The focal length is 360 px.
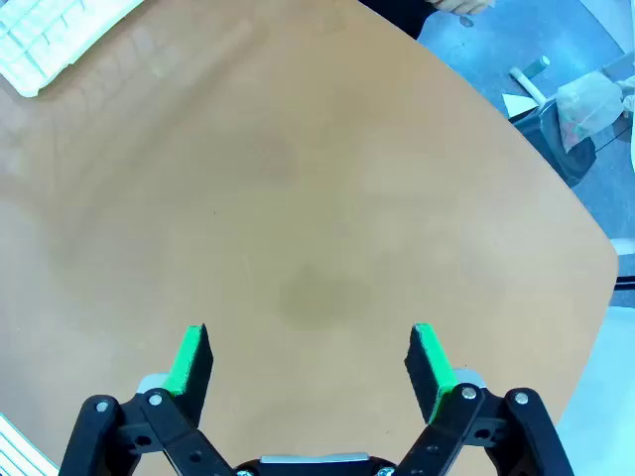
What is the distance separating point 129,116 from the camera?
0.969 ft

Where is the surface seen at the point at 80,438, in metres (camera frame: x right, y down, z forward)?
(-0.065, 0.053, 0.072)

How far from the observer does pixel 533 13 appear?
4.626 ft

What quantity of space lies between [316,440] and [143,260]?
0.726 ft

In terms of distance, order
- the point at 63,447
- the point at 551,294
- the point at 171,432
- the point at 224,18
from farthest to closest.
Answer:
the point at 551,294
the point at 224,18
the point at 63,447
the point at 171,432

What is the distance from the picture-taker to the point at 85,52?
0.963 feet

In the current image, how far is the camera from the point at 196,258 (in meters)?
0.293

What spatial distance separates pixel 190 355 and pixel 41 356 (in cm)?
26.7

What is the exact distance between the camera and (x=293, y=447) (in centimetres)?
28.7

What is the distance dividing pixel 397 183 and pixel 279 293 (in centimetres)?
14.8

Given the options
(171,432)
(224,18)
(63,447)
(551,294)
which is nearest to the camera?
(171,432)

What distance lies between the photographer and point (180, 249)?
0.292m

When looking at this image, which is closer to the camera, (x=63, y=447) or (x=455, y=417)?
(x=455, y=417)

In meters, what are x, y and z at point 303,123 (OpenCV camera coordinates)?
(-0.014, -0.113, 0.321)

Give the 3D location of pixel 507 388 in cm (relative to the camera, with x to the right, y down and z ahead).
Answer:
(20.2, 15.3, 32.5)

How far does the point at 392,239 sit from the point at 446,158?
0.347 ft

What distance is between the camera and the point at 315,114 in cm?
32.4

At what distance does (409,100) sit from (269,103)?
14.3cm

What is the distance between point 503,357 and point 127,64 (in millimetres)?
494

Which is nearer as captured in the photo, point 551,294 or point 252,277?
point 252,277

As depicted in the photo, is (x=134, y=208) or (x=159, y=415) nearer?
(x=159, y=415)

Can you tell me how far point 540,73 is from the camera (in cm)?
133.7

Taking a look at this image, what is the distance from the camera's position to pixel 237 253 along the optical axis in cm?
29.9
